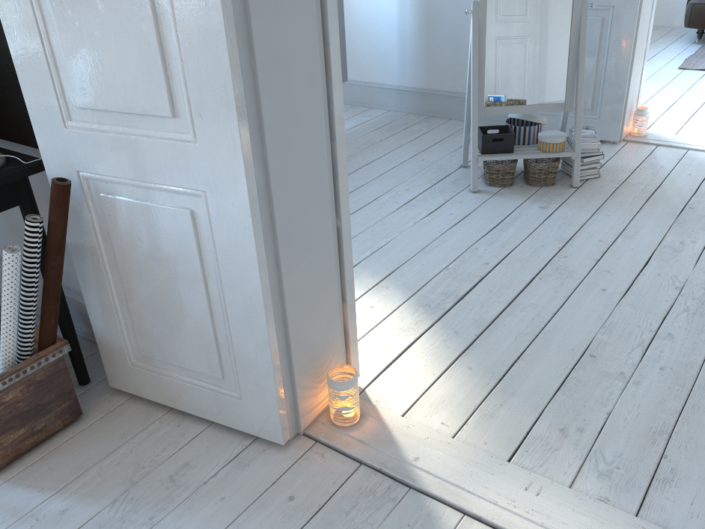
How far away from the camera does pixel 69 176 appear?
1752mm

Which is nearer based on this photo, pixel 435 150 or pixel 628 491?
pixel 628 491

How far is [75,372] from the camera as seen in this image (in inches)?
84.9

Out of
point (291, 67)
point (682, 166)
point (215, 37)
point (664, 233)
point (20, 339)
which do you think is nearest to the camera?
point (215, 37)

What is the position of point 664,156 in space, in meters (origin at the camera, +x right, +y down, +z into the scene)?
(1.76, -0.61, 3.76)

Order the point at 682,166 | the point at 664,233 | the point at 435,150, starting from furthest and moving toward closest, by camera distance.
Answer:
the point at 435,150 → the point at 682,166 → the point at 664,233

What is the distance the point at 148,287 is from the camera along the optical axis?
181 cm

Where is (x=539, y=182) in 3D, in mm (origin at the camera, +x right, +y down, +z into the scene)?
(969, -427, 3457)

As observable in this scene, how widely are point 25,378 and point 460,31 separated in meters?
3.51

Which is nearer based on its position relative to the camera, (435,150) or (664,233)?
(664,233)

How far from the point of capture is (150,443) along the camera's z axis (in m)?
1.92

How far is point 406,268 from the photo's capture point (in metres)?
2.76

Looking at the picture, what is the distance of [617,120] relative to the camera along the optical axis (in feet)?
12.8

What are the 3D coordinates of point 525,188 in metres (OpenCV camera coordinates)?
(0.90, -0.39, 3.45)

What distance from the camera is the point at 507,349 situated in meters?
2.24

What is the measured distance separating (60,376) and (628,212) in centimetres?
253

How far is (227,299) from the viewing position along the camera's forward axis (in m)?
1.69

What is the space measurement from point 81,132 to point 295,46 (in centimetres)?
58

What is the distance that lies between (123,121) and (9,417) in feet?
2.97

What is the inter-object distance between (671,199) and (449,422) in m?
1.98

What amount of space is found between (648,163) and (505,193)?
907 mm

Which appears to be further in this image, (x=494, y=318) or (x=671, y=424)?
(x=494, y=318)

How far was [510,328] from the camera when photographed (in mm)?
2350
